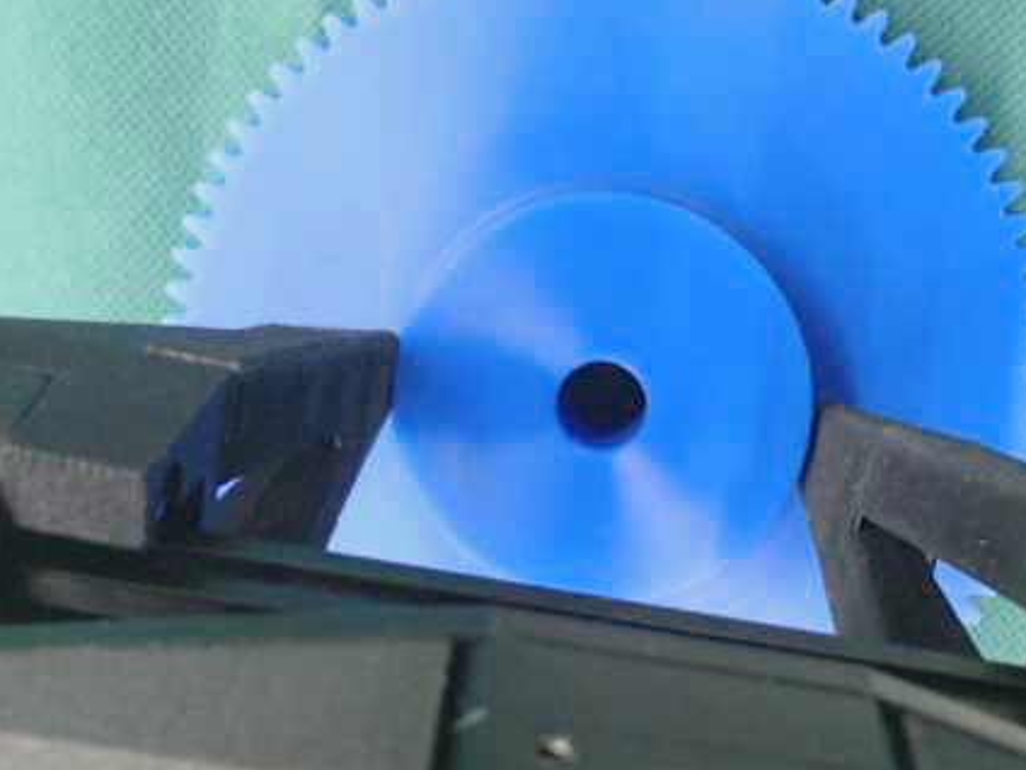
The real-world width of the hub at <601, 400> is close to 11 mm.
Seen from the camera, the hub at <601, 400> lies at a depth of 191 mm.
